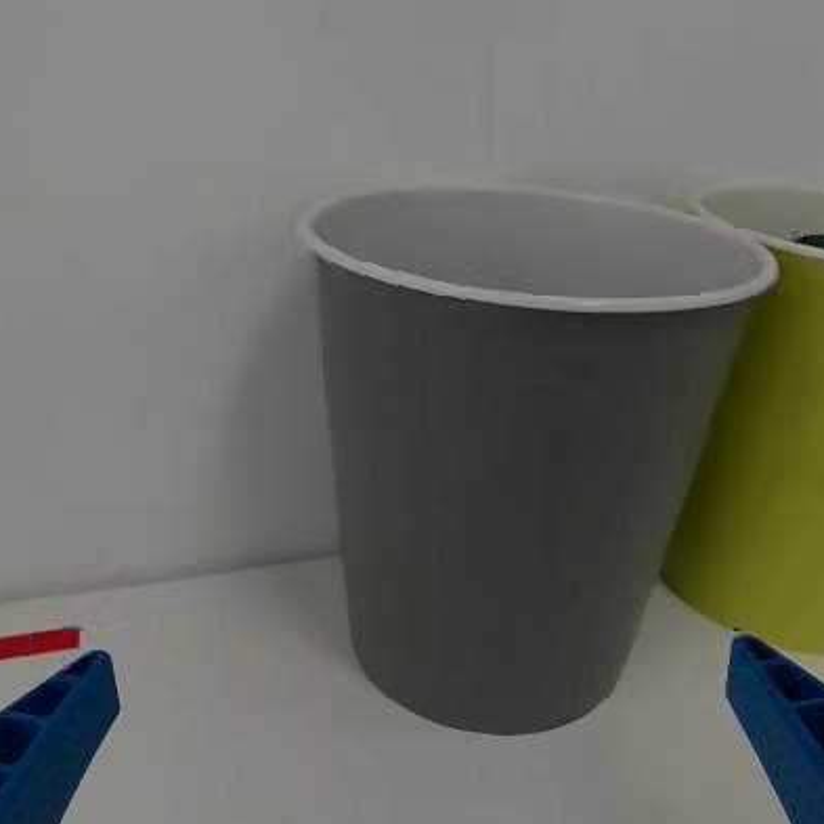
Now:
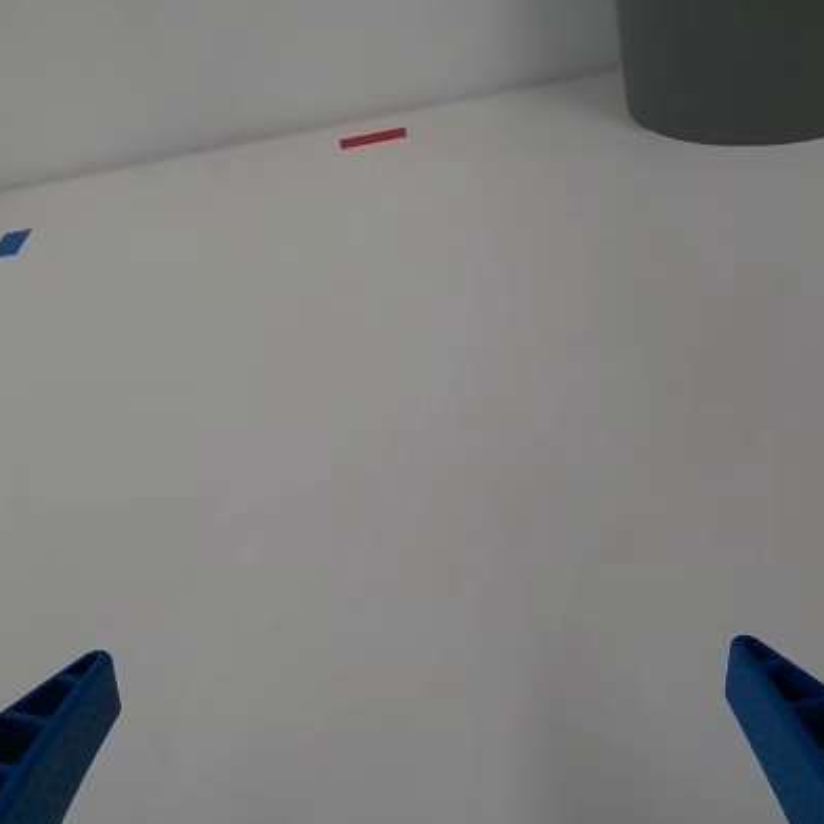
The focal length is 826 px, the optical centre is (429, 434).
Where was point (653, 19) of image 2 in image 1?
[377, 589]
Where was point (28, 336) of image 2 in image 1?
out of view
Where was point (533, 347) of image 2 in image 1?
out of view
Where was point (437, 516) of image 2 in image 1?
out of view
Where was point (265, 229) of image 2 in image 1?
out of view
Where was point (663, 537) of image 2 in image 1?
out of view
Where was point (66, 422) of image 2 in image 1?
out of view
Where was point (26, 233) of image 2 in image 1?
out of view
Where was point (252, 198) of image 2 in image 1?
out of view
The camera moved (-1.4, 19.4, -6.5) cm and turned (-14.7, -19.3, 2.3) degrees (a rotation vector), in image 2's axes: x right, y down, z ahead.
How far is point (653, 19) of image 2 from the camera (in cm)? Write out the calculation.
Same point in image 1: (377, 589)
Lens distortion: small
With the camera's turn undone = (377, 589) rotated by (14.7, 19.3, -2.3) degrees = (663, 371)
Disparity in y = 371 − 19 = 352 px
Pixels from centre = 371 − 434 = -63 px
Depth = (focal length × move down − pixels from centre × move ahead) ÷ disparity = (826 × 19.4 − (-63) × (-6.5)) ÷ 352 = (16024.4 − 409.5) ÷ 352 = 15614.9 ÷ 352 = 44.4 cm
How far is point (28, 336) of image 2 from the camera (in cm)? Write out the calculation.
Same point in image 1: out of view, so can't triangulate
Depth by eye ≈ 42.5 cm
